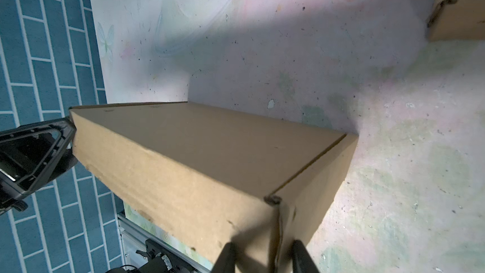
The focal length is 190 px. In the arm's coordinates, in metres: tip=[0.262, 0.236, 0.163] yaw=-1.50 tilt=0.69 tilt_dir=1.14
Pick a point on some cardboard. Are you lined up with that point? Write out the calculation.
Cardboard: pixel (225, 175)
Going straight down, the gripper lands at: (259, 251)
Error right in the image ≈ -0.019 m
Error up in the image ≈ 0.034 m
Image right, in the arm's axes = (cos(yaw), sin(yaw)) = (cos(-1.50), sin(-1.50)) = (0.071, -0.997)
Image up, in the arm's axes = (-sin(yaw), cos(yaw)) = (0.997, 0.071)
Move = error right × image right + error up × image up = -0.019 × (0.071, -0.997) + 0.034 × (0.997, 0.071) = (0.033, 0.021) m
Target = tip + move = (0.262, 0.236) + (0.033, 0.021) = (0.295, 0.257) m
Distance to move = √(0.033² + 0.021²) = 0.039 m
Lined up (within 0.02 m)? 0.039 ≥ 0.02, so no
